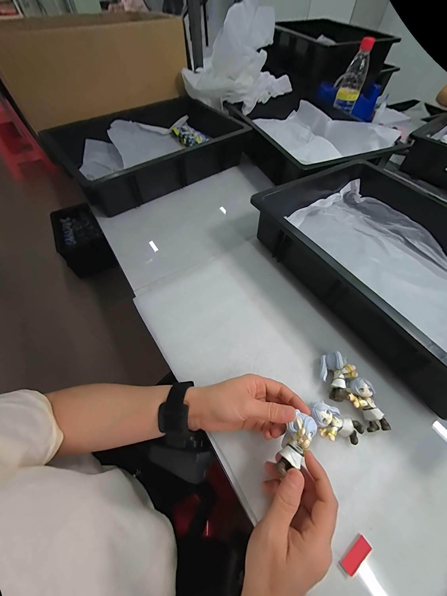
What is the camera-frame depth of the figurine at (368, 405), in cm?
28.6
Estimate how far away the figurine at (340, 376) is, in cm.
30.7
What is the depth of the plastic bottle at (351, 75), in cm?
68.2
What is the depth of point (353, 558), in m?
0.221
